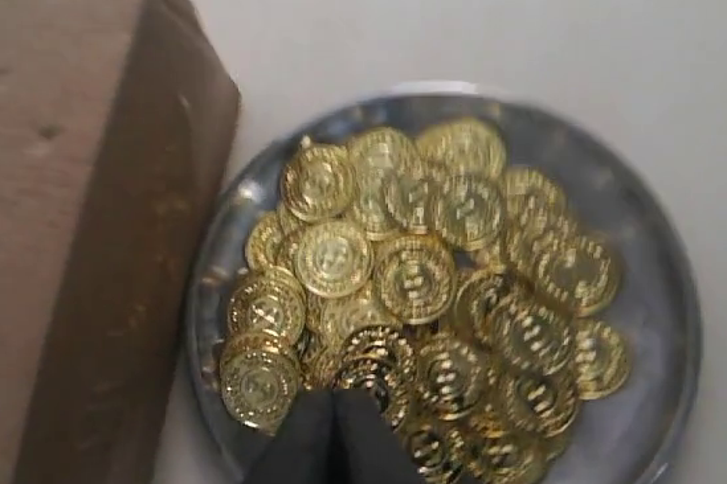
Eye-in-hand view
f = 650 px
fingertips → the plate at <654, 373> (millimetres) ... 181
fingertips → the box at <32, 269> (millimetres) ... 114
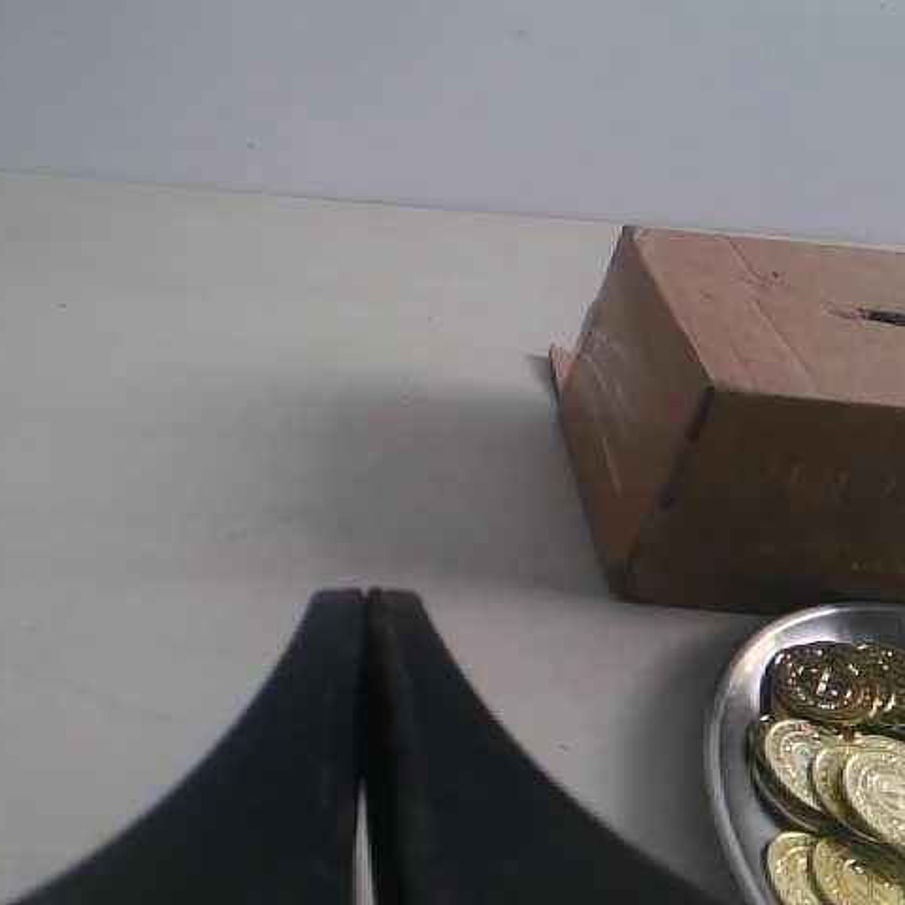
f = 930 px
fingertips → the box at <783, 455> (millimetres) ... 250
